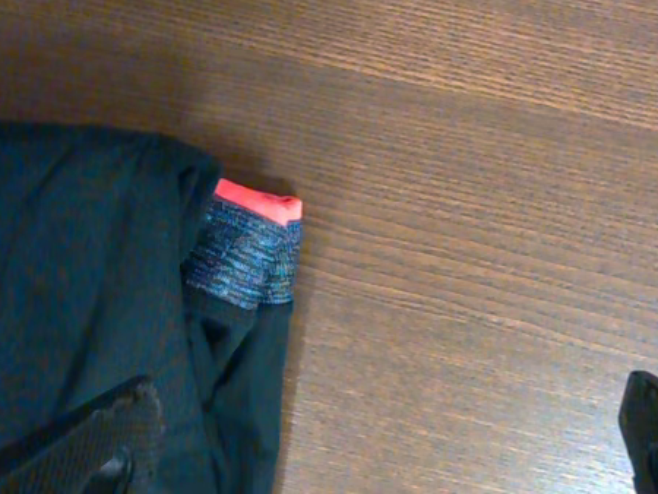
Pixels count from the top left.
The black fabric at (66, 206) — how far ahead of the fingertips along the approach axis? Approx. 3.8 inches.
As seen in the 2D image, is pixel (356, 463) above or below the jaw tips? Below.
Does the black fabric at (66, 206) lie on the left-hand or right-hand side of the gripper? Left.
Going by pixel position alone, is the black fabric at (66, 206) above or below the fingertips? Above.
